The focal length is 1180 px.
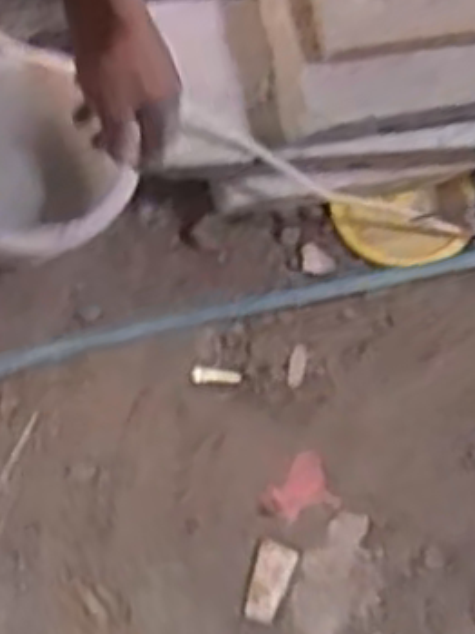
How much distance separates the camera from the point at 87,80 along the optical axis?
70.7cm

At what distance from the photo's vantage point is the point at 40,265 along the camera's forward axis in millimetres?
1410

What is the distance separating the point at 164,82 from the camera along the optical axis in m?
0.72

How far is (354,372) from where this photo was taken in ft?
4.85

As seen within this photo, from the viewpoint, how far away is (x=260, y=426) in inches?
55.82

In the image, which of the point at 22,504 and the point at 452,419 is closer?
the point at 22,504

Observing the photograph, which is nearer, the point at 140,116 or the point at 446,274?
the point at 140,116

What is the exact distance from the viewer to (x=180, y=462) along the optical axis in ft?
4.54

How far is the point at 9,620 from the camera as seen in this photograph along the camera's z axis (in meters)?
1.26

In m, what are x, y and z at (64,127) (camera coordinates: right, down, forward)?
(-0.220, -0.241, 1.482)

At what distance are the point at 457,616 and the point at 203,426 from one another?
1.162ft

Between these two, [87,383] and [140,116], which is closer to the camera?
[140,116]

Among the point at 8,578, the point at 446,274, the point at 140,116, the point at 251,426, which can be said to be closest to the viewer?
the point at 140,116

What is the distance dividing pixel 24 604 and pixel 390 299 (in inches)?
23.37

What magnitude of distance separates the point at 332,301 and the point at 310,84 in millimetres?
297

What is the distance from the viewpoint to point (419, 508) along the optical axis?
139.9 centimetres

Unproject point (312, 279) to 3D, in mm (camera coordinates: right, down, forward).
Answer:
(96, -48, 1527)

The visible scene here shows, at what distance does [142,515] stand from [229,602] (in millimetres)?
136

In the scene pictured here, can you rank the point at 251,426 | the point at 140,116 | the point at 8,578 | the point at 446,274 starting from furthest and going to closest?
the point at 446,274
the point at 251,426
the point at 8,578
the point at 140,116

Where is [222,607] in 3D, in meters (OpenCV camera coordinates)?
(-0.018, 0.315, 1.307)

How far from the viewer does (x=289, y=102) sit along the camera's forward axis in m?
1.38

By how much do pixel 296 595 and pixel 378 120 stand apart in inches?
21.36

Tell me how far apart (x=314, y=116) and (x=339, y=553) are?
498mm
